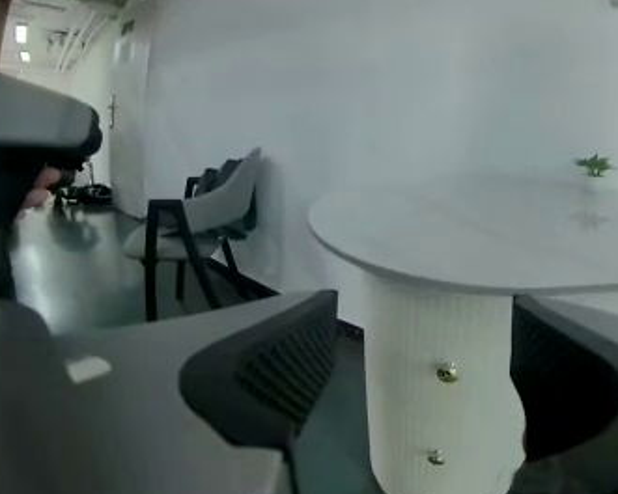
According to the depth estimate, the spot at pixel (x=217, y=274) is 1803 mm from the camera.
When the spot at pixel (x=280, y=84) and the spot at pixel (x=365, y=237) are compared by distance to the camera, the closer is the spot at pixel (x=365, y=237).
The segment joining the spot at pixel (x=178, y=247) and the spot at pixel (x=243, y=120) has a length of 626 mm.
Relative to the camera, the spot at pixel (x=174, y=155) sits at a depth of 1862 mm.
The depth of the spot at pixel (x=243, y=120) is 1283 mm.
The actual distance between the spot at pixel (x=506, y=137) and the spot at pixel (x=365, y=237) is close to 591 mm.
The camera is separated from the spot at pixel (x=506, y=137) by 570 mm.
